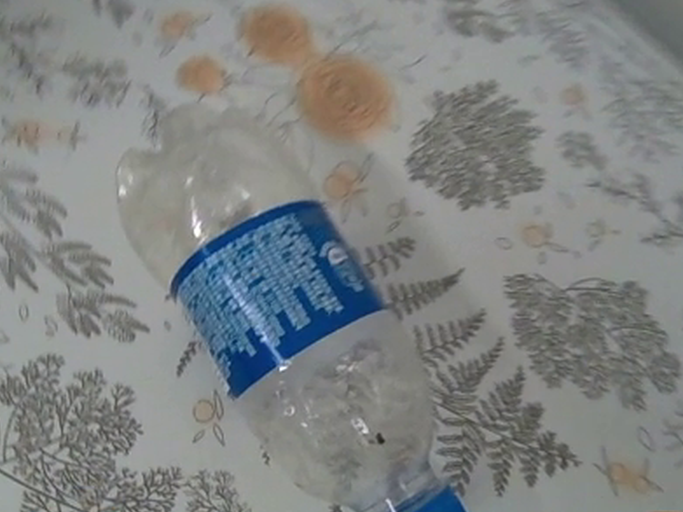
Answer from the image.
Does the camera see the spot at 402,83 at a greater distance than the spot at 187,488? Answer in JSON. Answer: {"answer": true}
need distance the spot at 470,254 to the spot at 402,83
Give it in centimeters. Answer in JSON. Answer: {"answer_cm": 8.2}
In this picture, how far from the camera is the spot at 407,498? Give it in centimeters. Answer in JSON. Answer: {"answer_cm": 19.5}
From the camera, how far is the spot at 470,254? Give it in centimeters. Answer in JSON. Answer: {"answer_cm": 26.9}
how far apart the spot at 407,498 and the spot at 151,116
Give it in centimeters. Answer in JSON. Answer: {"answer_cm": 17.8}
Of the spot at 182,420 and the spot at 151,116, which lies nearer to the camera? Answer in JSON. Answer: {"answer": "spot at 182,420"}
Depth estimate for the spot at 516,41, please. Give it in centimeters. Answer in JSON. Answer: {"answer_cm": 31.3}
